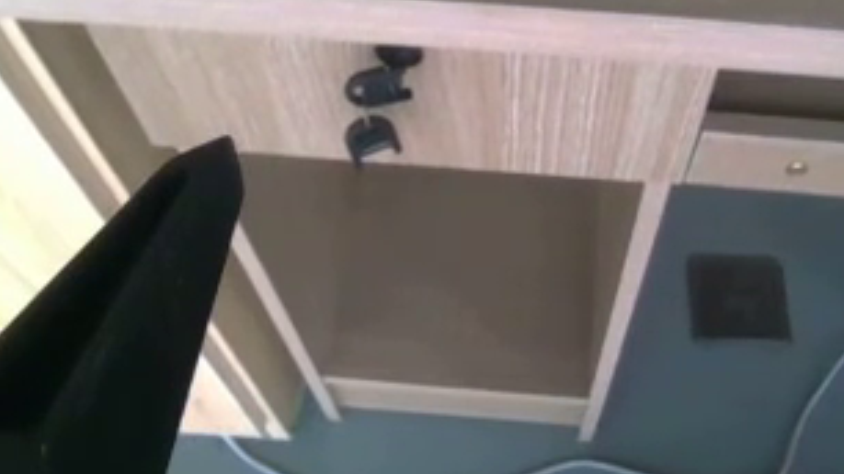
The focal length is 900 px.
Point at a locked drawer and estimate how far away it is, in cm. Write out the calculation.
Position in the image: (525, 114)
Opposite edges: (119, 84), (696, 126)
Size in the image = √((696 - 119)² + (126 - 84)²) = 579 px
Physical size ≈ 29.0 cm
Depth = focal length · physical size / size in the image = 900 · 29.0 / 579 = 45.1 cm
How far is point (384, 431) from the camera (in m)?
1.01
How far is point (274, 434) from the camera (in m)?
0.95
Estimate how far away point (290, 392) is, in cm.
93.8
